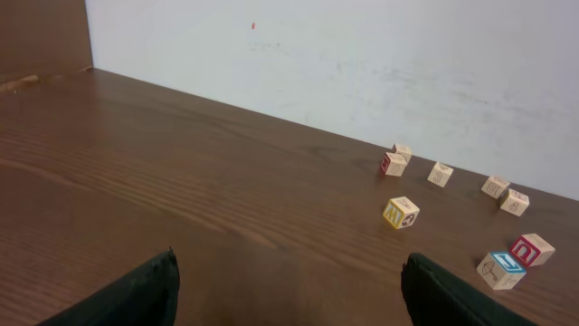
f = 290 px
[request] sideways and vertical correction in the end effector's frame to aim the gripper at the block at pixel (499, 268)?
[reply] Right by 23.5 centimeters; down by 17.8 centimeters.
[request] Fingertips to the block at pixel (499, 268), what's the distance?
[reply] 34.2 centimeters.
